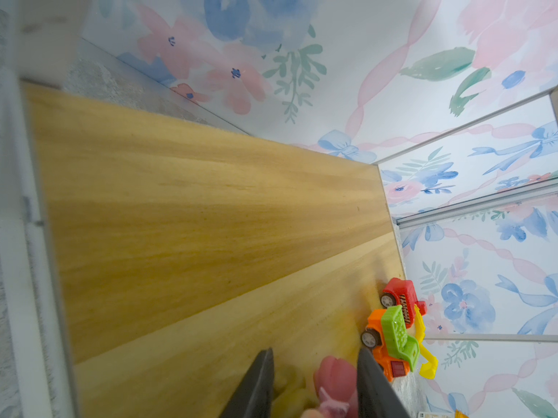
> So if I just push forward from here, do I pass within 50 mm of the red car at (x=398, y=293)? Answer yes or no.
no
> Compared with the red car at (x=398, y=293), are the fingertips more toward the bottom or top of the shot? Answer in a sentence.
The fingertips are nearer the bottom of the shot than the red car at (x=398, y=293).
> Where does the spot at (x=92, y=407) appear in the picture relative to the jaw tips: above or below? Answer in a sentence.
The spot at (x=92, y=407) appears below the jaw tips in the picture.
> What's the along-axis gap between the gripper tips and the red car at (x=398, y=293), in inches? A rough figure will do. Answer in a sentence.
Looking down the gripper's axis, the fingertips are behind the red car at (x=398, y=293) by 4 in.
